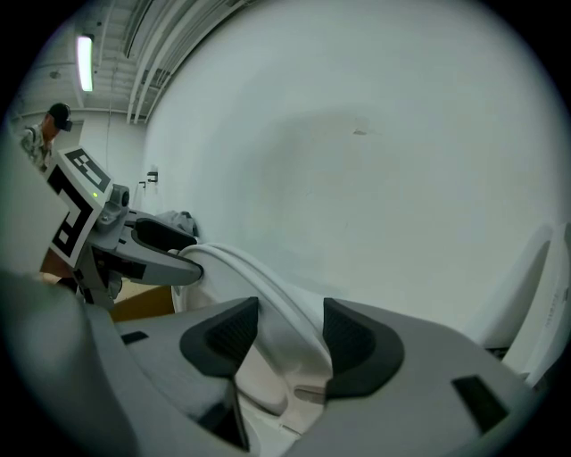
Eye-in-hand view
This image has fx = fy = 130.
Looking at the spot at pixel [193, 176] and the spot at pixel [249, 127], what sits nearer the lens is the spot at pixel [249, 127].
Seen from the camera, the spot at pixel [270, 338] lies at a depth of 10.7 cm.
Looking through the camera, the spot at pixel [389, 313] is about 6.3 cm away.
From the look of it, the spot at pixel [202, 143] is 51.0 cm from the camera.
From the lens, the spot at pixel [204, 267] is about 14.1 cm away.
